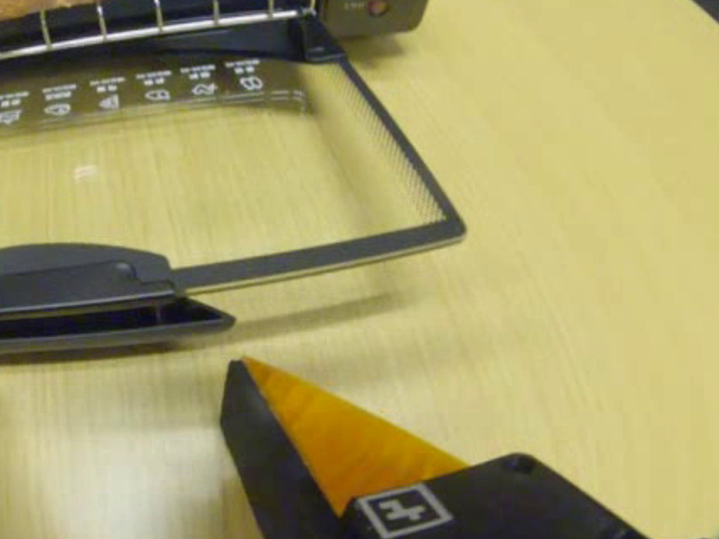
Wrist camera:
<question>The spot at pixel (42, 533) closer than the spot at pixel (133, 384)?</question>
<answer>yep</answer>
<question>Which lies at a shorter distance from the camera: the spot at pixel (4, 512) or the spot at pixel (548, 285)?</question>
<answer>spot at pixel (4, 512)</answer>
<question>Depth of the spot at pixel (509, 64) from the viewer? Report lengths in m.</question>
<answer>0.304</answer>
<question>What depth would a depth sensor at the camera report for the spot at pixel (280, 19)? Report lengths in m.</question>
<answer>0.230</answer>
